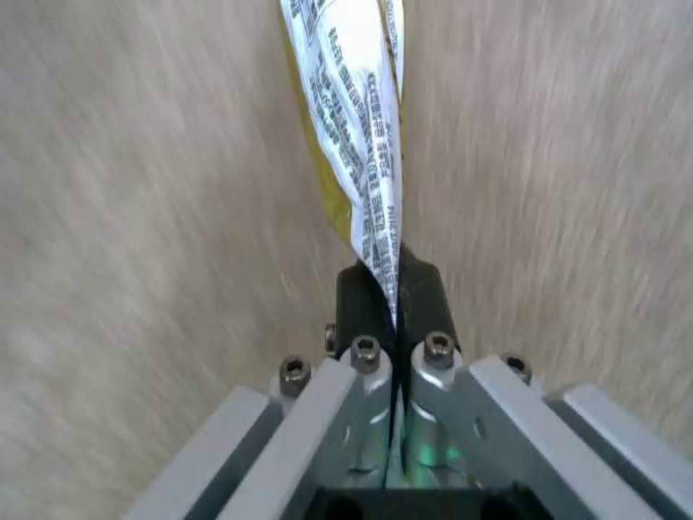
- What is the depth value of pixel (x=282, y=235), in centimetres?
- It's 17.2 cm away.
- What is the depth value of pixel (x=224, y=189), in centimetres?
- It's 17.7 cm away.
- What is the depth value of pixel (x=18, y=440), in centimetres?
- It's 15.9 cm away.
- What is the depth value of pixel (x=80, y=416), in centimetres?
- It's 16.0 cm away.
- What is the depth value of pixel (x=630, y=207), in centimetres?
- It's 16.6 cm away.
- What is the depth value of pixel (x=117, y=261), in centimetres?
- It's 17.3 cm away.
